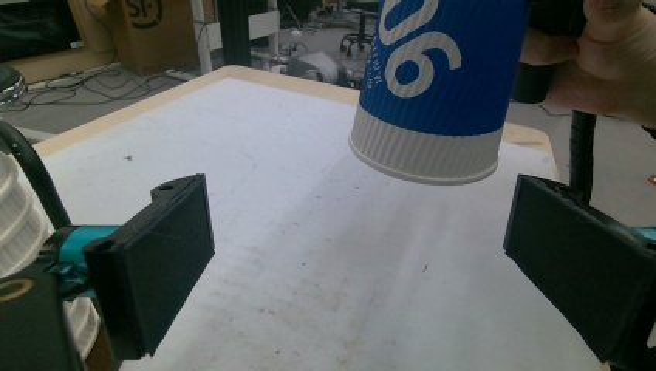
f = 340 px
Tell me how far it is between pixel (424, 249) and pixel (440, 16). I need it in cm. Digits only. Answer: 19
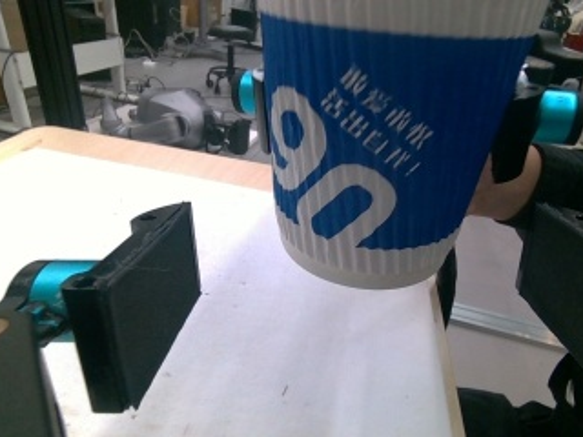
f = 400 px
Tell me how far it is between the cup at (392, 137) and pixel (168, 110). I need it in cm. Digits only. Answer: 199
